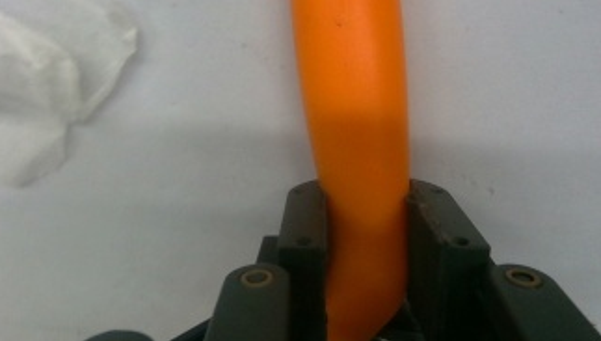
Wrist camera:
**Question:** Which is farther out, point [226, 246] or point [371, 336]?
A) point [226, 246] B) point [371, 336]
**Answer:** A

**Question:** how far point [553, 166] from point [222, 172]
A) 40 mm B) 19 mm C) 88 mm
**Answer:** C

**Question:** What is the distance between the camera and point [553, 166]?
A) 43 mm B) 100 mm C) 65 mm
**Answer:** B

**Question:** how far apart point [371, 336] and point [226, 246]
A) 23 mm B) 47 mm
**Answer:** B

**Question:** Can you tell how far point [198, 284] is from the camera?
A) 82 mm B) 116 mm
**Answer:** B

